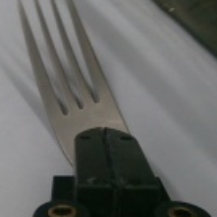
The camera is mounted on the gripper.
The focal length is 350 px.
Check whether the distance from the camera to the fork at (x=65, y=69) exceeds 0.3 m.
nope
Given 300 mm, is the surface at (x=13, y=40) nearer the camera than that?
yep
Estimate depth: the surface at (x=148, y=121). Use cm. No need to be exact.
About 12 cm.
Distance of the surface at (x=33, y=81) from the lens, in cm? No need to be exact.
13 cm.
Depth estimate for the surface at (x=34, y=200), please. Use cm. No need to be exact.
The surface at (x=34, y=200) sits about 10 cm away.
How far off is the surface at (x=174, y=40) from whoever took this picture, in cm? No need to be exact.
It's 14 cm away.
